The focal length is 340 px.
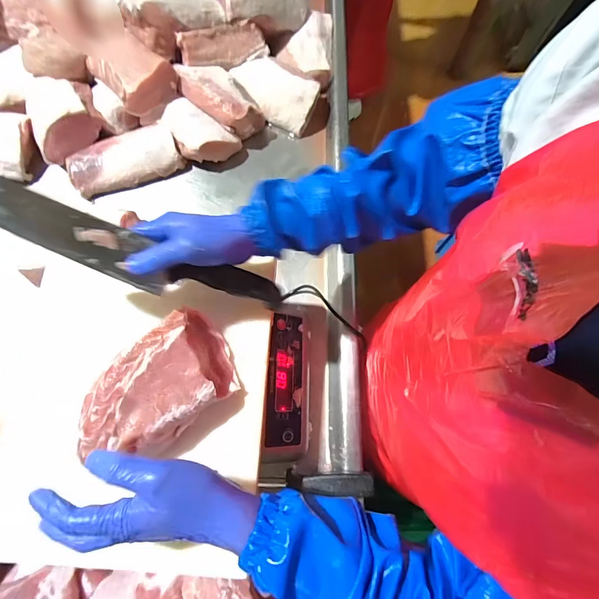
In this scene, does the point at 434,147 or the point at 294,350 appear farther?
the point at 294,350

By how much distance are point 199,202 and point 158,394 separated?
1.380 feet

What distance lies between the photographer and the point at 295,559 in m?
0.266

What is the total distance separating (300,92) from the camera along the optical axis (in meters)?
0.659

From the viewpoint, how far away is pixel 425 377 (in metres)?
0.281

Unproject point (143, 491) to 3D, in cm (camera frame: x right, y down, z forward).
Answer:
(-11.6, 14.2, 25.5)

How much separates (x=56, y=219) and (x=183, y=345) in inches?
6.40

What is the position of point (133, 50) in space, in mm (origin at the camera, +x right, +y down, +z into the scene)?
(-300, -450, 623)

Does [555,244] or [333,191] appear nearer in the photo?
[555,244]

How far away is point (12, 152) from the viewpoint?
0.618 metres

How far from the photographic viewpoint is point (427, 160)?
335mm

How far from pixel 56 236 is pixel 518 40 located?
2.148 metres

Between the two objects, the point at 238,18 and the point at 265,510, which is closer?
the point at 265,510

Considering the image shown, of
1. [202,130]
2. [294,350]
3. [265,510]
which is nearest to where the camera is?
[265,510]

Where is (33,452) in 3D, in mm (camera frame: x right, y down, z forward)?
(-335, 193, 435)

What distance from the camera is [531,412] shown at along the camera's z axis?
17.8cm

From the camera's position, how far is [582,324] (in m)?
0.159

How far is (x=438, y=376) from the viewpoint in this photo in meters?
0.258

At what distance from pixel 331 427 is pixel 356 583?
0.271 metres

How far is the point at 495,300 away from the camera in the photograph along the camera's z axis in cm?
21.0

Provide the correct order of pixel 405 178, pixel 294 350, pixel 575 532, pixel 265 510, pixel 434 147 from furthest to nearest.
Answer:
pixel 294 350, pixel 405 178, pixel 434 147, pixel 265 510, pixel 575 532

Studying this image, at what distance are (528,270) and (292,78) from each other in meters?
0.642

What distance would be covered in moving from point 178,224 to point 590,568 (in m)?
0.369
